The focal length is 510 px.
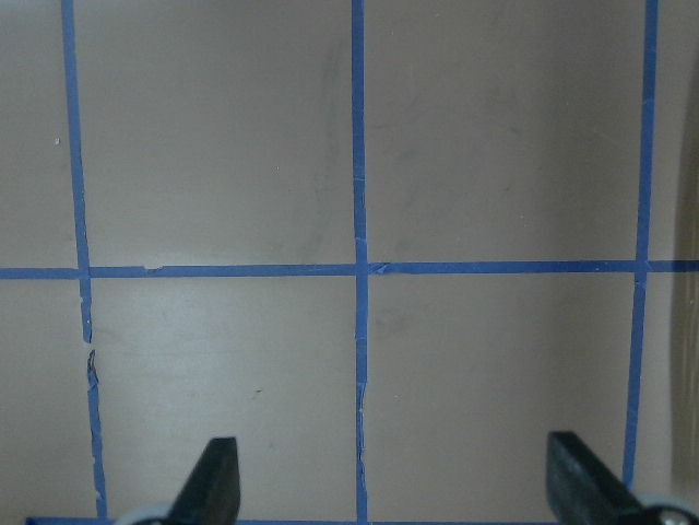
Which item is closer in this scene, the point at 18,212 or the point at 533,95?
the point at 533,95

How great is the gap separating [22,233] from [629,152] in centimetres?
52.6

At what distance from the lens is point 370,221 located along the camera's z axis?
1.427 feet

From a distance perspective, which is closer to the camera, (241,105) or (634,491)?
(241,105)

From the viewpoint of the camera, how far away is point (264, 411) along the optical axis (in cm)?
46.0

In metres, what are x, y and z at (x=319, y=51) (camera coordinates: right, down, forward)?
(-0.027, -0.173, 0.419)

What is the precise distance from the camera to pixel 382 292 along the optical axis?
0.443 meters

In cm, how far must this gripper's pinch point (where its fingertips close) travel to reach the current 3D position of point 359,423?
31.1

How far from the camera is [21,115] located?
0.434m

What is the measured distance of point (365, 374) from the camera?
45.3 cm

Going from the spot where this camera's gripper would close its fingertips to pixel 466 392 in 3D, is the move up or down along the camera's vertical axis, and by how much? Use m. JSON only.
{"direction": "down", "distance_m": 0.057}

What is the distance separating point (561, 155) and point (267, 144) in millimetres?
247

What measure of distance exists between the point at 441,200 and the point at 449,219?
1.7cm

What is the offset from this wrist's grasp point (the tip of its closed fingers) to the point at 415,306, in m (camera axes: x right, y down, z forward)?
(0.044, -0.019, 0.283)

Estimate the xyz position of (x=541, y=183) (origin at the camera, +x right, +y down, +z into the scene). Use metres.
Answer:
(0.159, -0.067, 0.426)

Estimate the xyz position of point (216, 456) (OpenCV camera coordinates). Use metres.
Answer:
(-0.035, 0.050, 0.132)

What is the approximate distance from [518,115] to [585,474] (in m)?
0.354

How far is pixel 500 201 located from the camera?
0.429 metres

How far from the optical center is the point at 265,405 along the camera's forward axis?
18.09 inches

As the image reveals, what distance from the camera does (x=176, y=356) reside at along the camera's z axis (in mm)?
456

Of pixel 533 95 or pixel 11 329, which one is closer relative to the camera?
pixel 533 95

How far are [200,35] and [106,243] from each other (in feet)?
0.639

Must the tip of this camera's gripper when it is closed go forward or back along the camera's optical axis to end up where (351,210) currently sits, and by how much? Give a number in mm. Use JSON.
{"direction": "forward", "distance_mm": 274}

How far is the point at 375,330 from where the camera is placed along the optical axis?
44.7cm

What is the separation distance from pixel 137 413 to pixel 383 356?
23.2 cm
